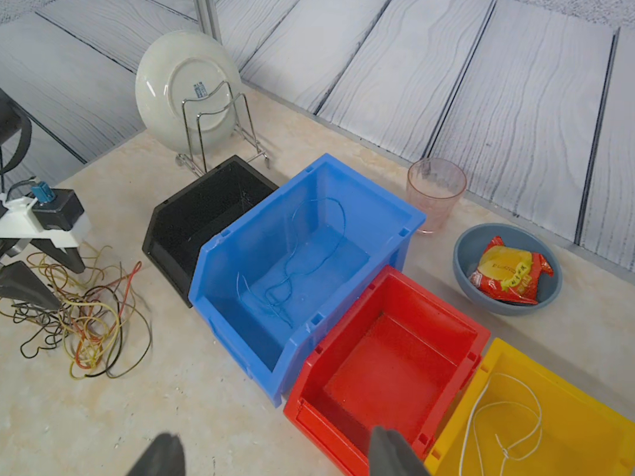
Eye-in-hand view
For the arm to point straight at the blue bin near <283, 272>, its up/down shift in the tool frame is 0.213 m down.
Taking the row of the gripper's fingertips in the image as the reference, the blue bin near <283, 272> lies above it.
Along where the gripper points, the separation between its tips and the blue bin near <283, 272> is 0.375 m.
